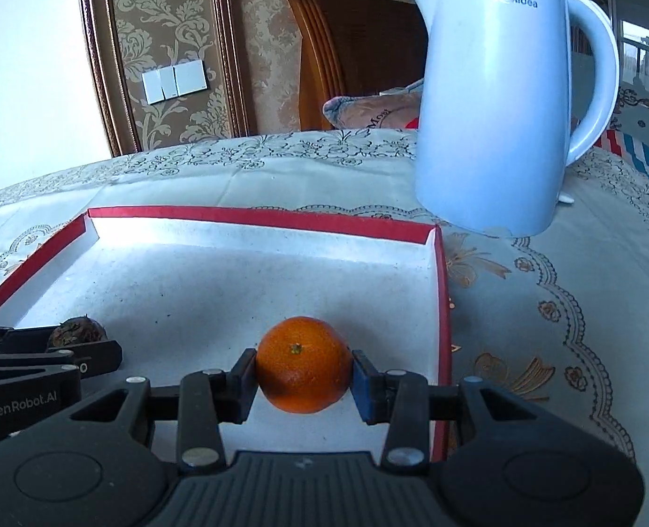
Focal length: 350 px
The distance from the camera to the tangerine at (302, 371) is 120 millimeters.
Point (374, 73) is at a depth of 1130 millimeters.
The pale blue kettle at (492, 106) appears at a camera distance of 233 millimeters.
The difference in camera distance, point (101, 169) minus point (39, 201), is 82 millimeters.
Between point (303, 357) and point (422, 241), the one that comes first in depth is point (303, 357).
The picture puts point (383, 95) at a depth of 1069 millimeters.
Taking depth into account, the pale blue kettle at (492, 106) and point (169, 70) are 846 millimeters apart.
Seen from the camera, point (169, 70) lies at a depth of 757 millimeters.
